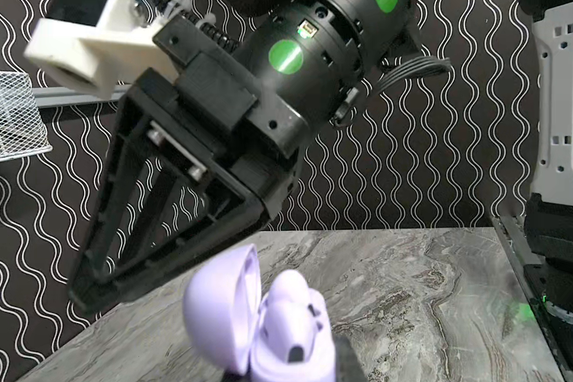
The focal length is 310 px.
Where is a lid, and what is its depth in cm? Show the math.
Location: (223, 294)
Opposite edges: (183, 300), (258, 311)
Size in pixels = √((258 − 183)² + (311 − 300)²) = 76 px
Physical size ≈ 1.9 cm
Distance from the camera = focal length × physical size ÷ size in pixels = 310 × 1.9 ÷ 76 = 7.8 cm
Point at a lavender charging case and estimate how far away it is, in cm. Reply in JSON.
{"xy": [266, 337], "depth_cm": 7.6}
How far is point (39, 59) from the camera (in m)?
0.142
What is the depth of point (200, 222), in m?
0.122
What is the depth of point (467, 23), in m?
0.596
